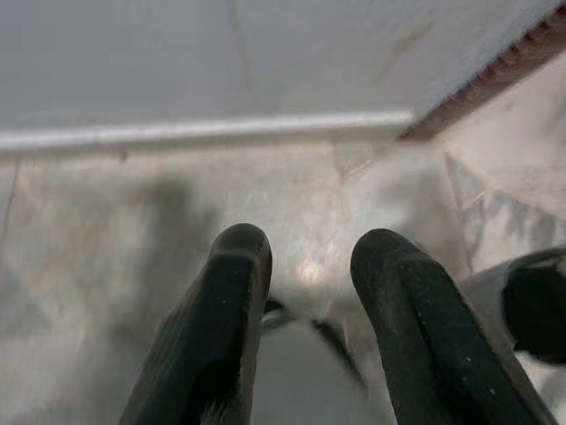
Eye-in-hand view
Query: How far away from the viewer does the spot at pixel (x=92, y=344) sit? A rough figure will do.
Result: About 627mm
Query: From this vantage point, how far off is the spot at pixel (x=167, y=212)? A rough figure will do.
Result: About 657mm
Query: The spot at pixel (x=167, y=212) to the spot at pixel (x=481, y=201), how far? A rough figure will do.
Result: About 594mm
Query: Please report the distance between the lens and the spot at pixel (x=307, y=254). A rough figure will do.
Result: About 670mm
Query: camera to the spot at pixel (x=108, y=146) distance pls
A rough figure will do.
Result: About 603mm
